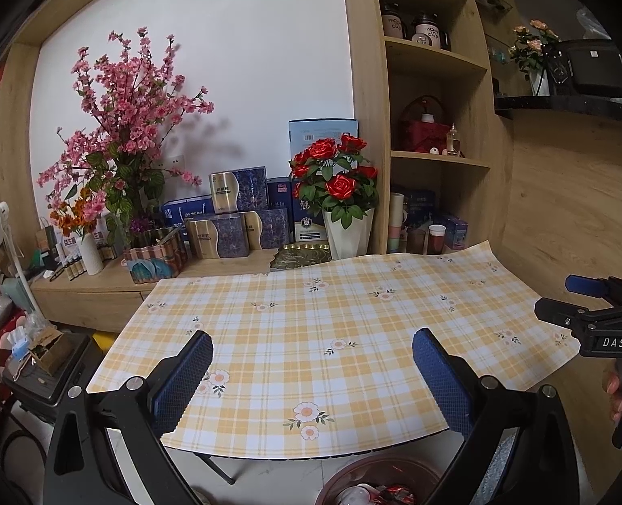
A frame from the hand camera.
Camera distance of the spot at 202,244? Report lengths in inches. 36.5 inches
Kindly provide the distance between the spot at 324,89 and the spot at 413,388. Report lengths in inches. 42.3 inches
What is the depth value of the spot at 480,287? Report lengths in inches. 24.1 inches
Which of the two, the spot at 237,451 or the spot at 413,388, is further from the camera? The spot at 413,388
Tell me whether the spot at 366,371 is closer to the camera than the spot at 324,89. Yes
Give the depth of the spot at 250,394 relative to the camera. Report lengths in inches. 14.4 inches
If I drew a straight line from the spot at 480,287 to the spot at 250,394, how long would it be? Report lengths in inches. 26.4 inches
